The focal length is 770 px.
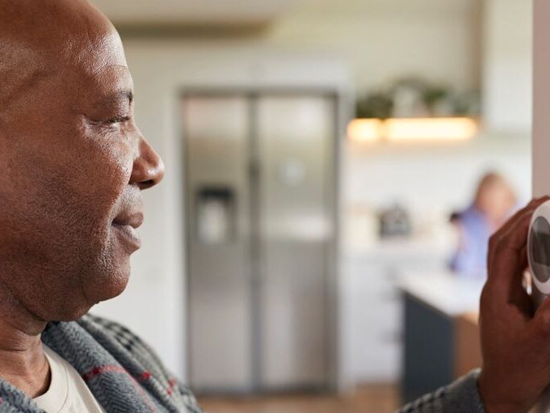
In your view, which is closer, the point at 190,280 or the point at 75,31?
the point at 75,31

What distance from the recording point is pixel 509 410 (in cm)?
91

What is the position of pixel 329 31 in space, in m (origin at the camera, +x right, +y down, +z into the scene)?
(0.36, -1.15, 5.06)

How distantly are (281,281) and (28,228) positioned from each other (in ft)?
11.8

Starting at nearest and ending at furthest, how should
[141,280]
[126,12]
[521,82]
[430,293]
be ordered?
1. [430,293]
2. [126,12]
3. [141,280]
4. [521,82]

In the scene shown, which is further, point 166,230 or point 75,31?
point 166,230

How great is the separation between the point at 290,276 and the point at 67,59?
3.62m

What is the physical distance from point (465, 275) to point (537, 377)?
7.69 feet

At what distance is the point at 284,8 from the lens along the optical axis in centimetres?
370

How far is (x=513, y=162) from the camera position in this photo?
5.36 meters

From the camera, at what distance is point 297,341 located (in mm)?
4377

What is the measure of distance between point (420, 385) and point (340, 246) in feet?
4.77

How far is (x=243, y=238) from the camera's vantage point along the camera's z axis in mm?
4297

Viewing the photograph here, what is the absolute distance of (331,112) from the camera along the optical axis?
4.27 metres

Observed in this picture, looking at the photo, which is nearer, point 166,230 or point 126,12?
point 126,12

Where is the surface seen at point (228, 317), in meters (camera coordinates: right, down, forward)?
(-0.26, 0.63, 4.32)

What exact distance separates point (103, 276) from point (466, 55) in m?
4.77

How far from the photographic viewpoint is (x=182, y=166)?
4.24 metres

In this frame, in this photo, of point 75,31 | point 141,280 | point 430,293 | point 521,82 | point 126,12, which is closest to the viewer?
point 75,31

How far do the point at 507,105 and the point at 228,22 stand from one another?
1.96 metres

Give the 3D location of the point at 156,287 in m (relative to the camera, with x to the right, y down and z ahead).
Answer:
(-0.64, 0.43, 4.11)

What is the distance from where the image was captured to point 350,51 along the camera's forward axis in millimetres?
5107

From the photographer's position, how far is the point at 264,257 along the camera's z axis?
4.30 meters
